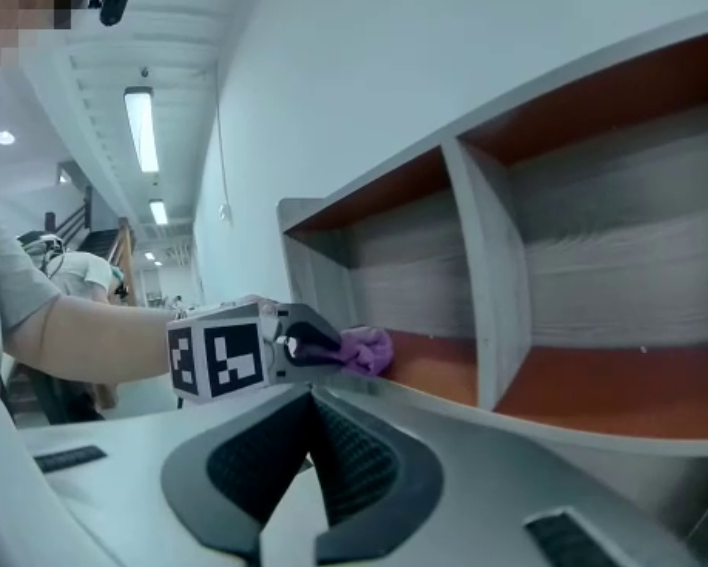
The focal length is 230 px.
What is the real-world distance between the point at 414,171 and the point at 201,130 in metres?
2.645

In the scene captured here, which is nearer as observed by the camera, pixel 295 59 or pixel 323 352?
pixel 323 352

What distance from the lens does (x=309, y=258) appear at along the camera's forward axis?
407 millimetres

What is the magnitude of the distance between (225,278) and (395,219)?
62.88 inches

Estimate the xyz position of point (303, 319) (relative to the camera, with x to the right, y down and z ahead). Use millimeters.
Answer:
(-57, 42, 259)

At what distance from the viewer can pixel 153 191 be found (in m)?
2.559

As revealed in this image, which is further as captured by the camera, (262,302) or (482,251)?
(262,302)

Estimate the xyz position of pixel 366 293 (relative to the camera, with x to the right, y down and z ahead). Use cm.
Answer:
(2.3, 1.9, 44.0)

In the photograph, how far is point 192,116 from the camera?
60.66 inches

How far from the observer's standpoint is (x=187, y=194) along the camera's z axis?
3.019 metres

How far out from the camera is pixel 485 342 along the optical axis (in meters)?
0.159

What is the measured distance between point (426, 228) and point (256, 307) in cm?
25.0

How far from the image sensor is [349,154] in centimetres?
42.7

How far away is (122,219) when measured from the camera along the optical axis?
8.448ft

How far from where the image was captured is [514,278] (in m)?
0.198

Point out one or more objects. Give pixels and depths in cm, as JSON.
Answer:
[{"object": "cloth", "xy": [366, 350], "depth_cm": 29.0}]

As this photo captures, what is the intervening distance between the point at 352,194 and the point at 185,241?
15.369 ft

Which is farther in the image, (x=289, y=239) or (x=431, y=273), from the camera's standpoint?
(x=289, y=239)
